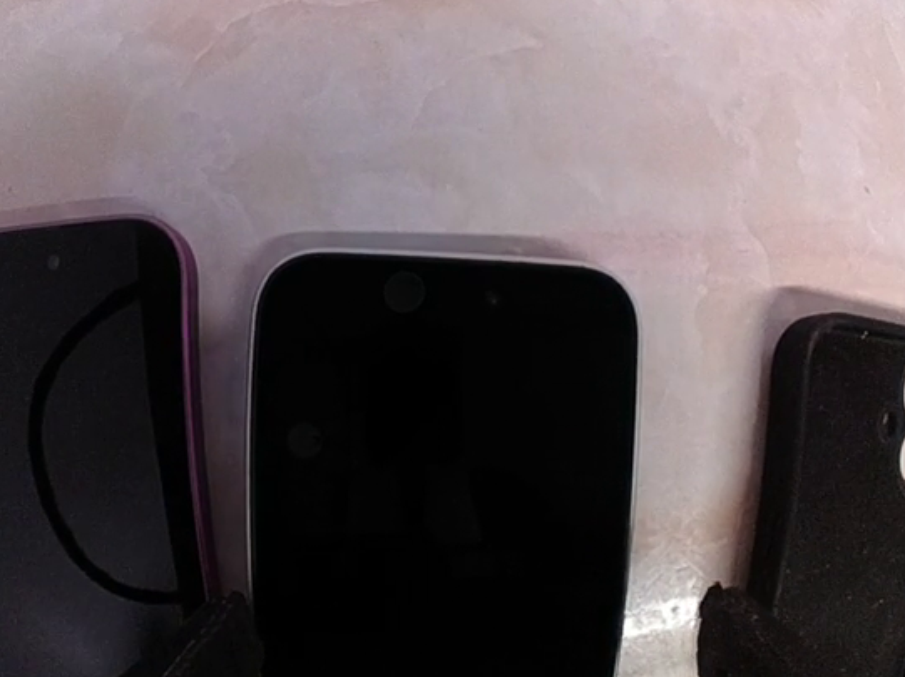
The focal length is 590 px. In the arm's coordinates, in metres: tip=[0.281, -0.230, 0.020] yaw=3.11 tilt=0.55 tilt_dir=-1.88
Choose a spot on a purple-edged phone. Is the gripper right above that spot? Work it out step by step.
Purple-edged phone: at (72, 545)
Where the gripper would land: (465, 611)
Offset right in the picture: about -0.074 m
Offset up in the picture: about 0.013 m
Picture right, in the arm's axes = (cos(yaw), sin(yaw)) = (cos(3.11), sin(3.11)) = (-1.000, 0.032)
Picture up, in the arm's axes = (-sin(yaw), cos(yaw)) = (-0.032, -1.000)
Move = offset right * picture right + offset up * picture up = -0.074 * (-1.000, 0.032) + 0.013 * (-0.032, -1.000) = (0.074, -0.015) m
Target = tip + move = (0.281, -0.230) + (0.074, -0.015) = (0.355, -0.245) m
Distance to move = sqrt(0.074^2 + (-0.015)^2) = 0.076 m
Lined up (within 0.02 m)? 0.076 >= 0.02, so no
